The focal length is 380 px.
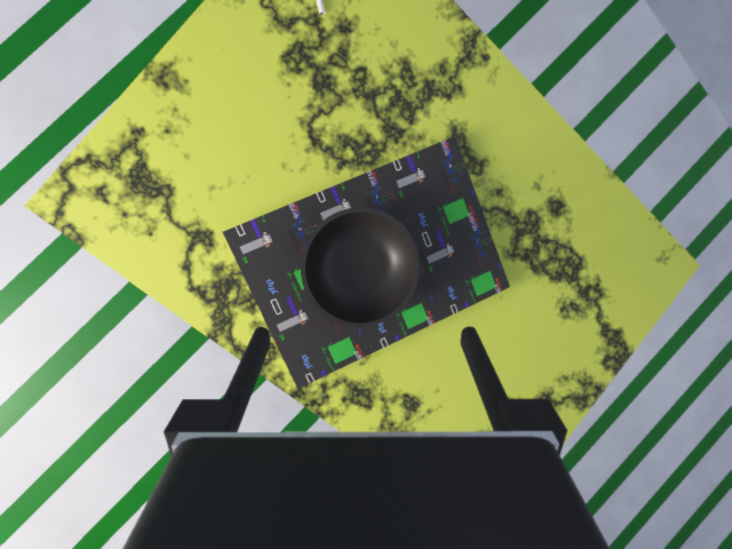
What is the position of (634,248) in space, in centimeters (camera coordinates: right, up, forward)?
(22.6, 2.2, 32.1)

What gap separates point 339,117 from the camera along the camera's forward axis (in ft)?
0.883

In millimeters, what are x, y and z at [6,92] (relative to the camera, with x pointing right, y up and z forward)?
(-220, 111, 233)

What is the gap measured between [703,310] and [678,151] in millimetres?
142

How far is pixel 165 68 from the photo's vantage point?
247 millimetres

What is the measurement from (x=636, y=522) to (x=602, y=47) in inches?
16.16

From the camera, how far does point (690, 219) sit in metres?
0.329

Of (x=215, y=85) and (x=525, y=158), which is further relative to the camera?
(x=525, y=158)

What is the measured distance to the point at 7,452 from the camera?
25.0cm

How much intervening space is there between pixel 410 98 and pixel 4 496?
1.268ft

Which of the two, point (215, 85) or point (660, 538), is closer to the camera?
point (215, 85)

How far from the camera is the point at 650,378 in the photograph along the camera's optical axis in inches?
13.21

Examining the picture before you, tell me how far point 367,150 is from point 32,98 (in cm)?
21.2

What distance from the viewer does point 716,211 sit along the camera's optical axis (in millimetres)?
333

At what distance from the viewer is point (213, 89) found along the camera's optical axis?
25.3 centimetres

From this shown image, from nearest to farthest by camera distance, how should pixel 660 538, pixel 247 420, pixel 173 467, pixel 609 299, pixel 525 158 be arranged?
pixel 173 467 → pixel 247 420 → pixel 525 158 → pixel 609 299 → pixel 660 538

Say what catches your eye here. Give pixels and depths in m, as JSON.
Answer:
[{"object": "bowl", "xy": [359, 267], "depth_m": 0.266}, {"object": "book", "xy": [438, 233], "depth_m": 0.278}]

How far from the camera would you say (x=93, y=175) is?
9.64 inches
